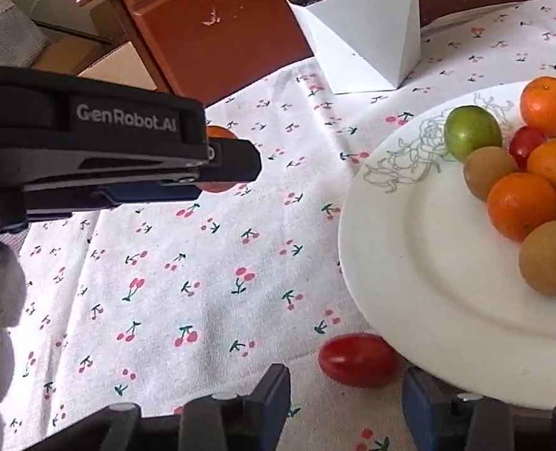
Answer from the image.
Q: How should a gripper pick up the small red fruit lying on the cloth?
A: Close the jaws gently around its sides so that it isn't squashed.
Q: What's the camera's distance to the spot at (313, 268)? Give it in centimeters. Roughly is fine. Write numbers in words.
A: twenty-three centimetres
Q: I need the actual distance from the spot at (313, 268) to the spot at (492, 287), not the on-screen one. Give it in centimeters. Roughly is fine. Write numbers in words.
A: nine centimetres
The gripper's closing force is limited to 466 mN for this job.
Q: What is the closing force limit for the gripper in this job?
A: 466 mN
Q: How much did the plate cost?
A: The photo can't show its price.
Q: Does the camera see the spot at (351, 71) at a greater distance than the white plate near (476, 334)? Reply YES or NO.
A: YES
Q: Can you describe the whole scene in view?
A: A gripper reaches over a table covered with a pale cloth that has a small printed pattern. Round fruits in several colours sit on a plate at the right, and a red one lies on the cloth beside it. A white container stands near the top of the view.
